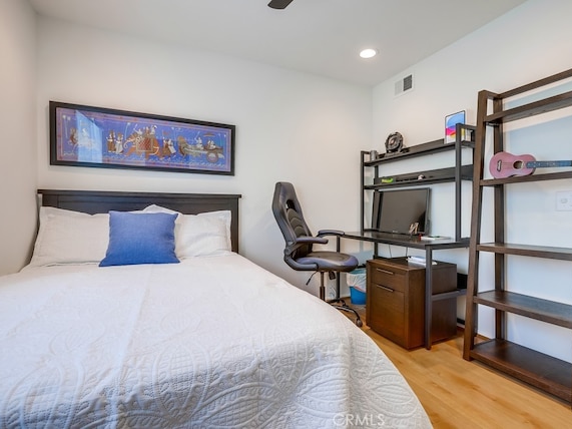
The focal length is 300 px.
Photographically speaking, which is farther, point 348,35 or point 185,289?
point 348,35

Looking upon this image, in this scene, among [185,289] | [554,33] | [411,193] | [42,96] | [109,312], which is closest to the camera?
[109,312]

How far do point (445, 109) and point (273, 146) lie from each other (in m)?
1.64

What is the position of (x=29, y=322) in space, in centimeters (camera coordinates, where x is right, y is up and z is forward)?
(-81, -34, 97)

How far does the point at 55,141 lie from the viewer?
2309 millimetres

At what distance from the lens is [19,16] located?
6.60 ft

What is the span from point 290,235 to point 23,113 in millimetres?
2058

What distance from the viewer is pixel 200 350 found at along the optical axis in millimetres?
784

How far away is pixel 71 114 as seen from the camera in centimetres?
234

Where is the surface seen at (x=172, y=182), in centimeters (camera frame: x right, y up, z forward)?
(-100, 28, 265)

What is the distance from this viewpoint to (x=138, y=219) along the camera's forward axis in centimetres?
214

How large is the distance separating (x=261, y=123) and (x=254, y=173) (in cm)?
51

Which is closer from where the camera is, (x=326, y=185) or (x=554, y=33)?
(x=554, y=33)

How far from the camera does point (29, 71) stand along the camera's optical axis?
2161 millimetres

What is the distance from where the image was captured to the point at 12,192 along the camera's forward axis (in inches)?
75.5

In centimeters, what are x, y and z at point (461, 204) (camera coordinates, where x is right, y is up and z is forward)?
(148, 8, 243)

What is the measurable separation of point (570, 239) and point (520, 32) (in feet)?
4.89

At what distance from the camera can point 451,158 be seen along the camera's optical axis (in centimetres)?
257

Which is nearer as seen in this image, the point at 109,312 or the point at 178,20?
the point at 109,312

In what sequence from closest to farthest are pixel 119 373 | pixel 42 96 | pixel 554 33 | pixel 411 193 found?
1. pixel 119 373
2. pixel 554 33
3. pixel 42 96
4. pixel 411 193

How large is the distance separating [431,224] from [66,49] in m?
3.39

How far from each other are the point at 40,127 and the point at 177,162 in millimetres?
981

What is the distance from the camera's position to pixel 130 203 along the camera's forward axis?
2.47 metres
